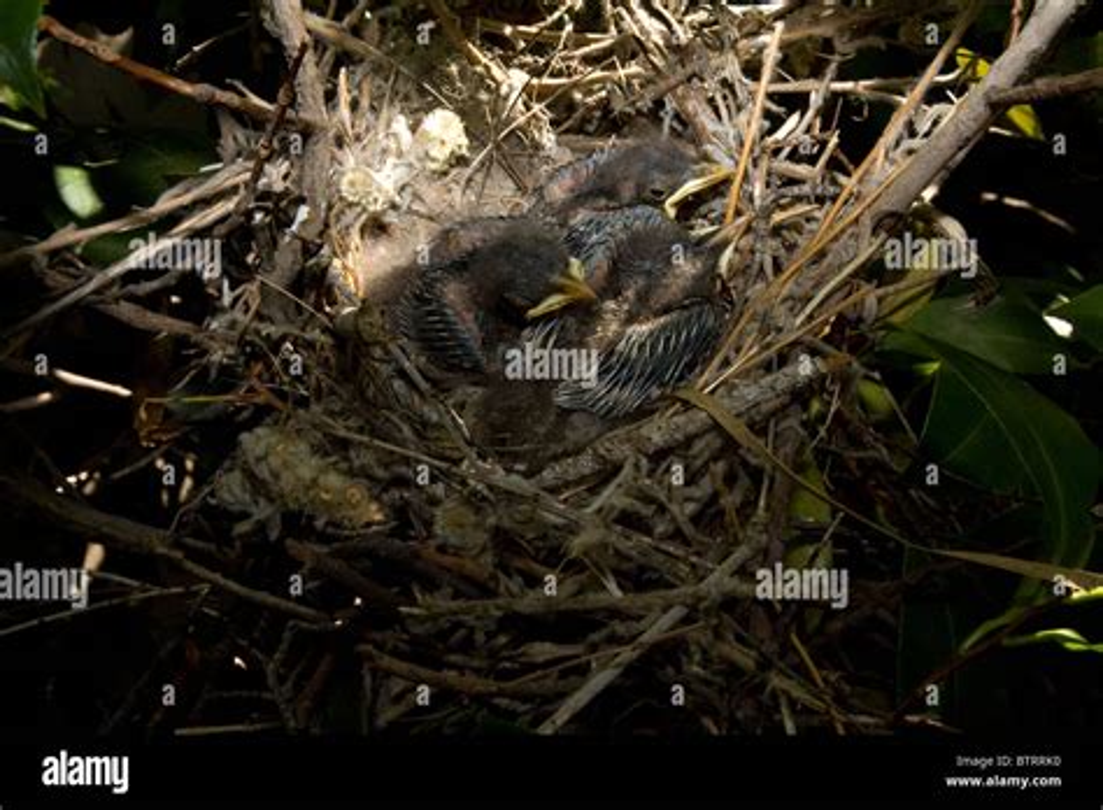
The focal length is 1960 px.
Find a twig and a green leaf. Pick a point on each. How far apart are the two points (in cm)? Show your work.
Twig: pixel (164, 77), depth ≈ 49.6 cm
Green leaf: pixel (992, 334), depth ≈ 49.5 cm
Difference across the image ≈ 21.9 cm
Depth difference = 49.6 − 49.5 = 0.1 cm
Total distance = √(difference across the image² + depth difference²) = √(21.9² + 0.1²) = 21.9 cm
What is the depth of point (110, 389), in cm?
51.1
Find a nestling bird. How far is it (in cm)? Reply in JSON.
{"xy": [634, 310], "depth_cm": 56.4}
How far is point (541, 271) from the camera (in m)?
0.55
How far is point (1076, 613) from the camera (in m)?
0.47
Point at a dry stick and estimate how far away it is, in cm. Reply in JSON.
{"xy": [682, 427], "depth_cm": 50.3}
